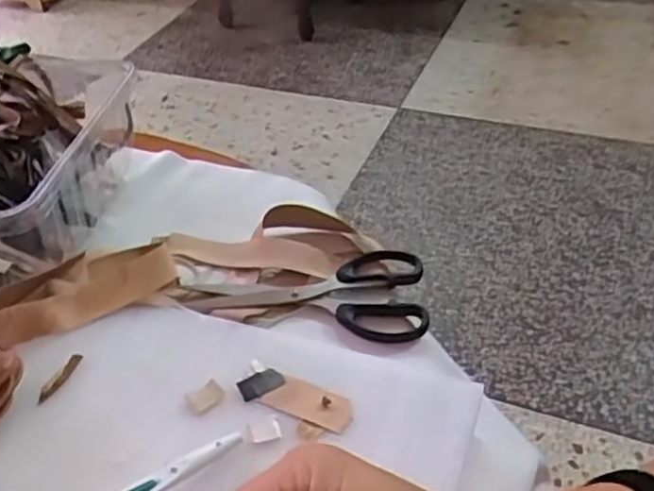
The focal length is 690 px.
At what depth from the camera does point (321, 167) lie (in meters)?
1.888

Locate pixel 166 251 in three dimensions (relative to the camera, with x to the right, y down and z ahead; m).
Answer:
(-0.140, 0.005, 0.599)

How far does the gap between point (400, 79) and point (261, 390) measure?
6.081ft

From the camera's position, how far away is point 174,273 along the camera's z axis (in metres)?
0.581

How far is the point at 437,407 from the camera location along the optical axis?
0.468 meters

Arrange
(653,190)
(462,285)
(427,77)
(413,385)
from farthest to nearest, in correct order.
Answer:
1. (427,77)
2. (653,190)
3. (462,285)
4. (413,385)

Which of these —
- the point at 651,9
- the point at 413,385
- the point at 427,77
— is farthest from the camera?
the point at 651,9

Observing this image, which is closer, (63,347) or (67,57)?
(63,347)

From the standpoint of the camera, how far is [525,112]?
2.044 m

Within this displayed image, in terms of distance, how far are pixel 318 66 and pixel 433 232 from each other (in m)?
0.911

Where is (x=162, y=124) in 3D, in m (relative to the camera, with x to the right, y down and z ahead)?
(-0.506, -0.374, 2.121)

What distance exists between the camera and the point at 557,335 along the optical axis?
4.631ft

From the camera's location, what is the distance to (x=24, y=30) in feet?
8.284

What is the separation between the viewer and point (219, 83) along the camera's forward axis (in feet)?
7.086

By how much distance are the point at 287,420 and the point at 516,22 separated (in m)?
2.237

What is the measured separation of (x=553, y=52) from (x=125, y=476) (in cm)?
215.8

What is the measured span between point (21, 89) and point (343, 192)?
123.7cm

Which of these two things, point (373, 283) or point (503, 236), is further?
point (503, 236)

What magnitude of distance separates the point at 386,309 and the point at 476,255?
109.3 centimetres

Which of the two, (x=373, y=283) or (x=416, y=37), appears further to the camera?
(x=416, y=37)

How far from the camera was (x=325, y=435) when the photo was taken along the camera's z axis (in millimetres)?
451

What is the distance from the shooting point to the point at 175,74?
91.37 inches

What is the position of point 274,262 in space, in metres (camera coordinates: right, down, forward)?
(-0.044, 0.014, 0.581)
